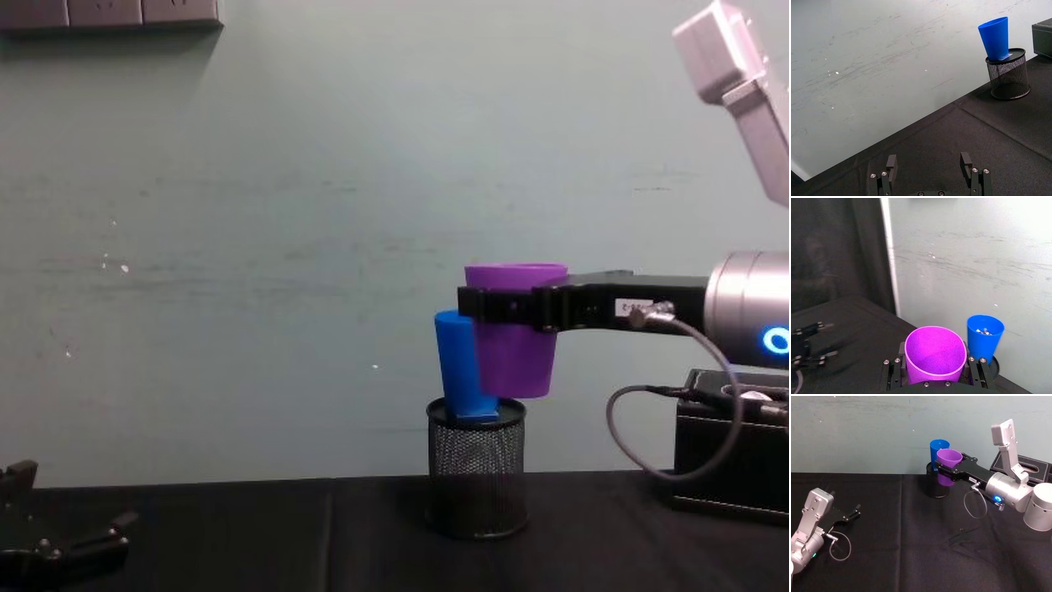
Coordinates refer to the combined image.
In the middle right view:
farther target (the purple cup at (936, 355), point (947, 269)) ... point (947, 269)
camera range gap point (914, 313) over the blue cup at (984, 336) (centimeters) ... 76.0
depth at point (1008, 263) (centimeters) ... 53.0
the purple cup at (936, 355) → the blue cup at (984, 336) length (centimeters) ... 12.7
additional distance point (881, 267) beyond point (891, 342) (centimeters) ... 45.0
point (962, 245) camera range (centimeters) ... 63.2
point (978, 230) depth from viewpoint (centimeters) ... 56.5
